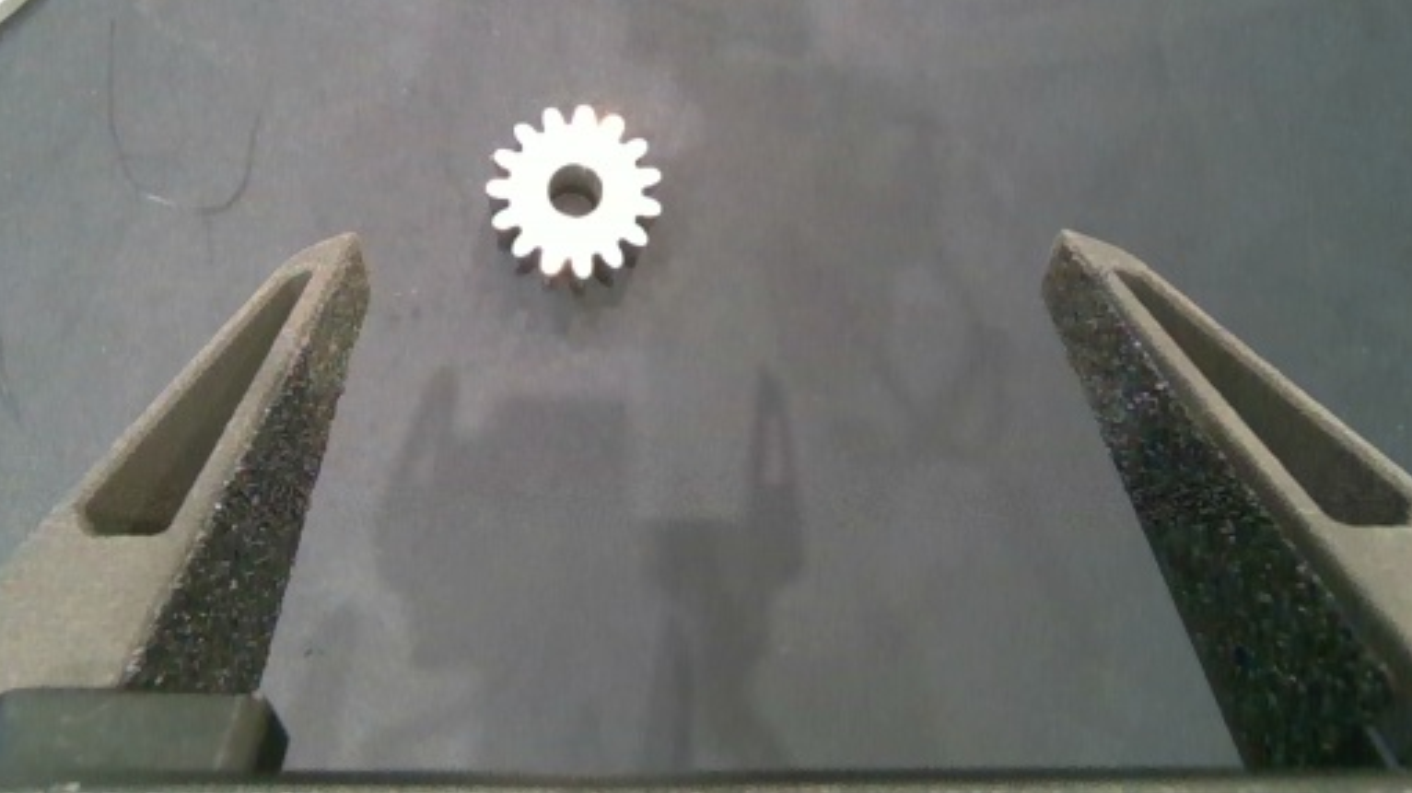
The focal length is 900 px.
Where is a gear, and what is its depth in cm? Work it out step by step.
Position in the image: (576, 214)
Endpoints: (523, 262), (622, 129)
Apparent size = √((622 - 523)² + (262 - 129)²) = 166 px
Physical size ≈ 4.8 cm
Distance = focal length · physical size / apparent size = 900 · 4.8 / 166 = 26.0 cm
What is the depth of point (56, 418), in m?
0.266
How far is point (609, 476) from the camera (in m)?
0.279
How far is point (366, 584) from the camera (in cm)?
26.9
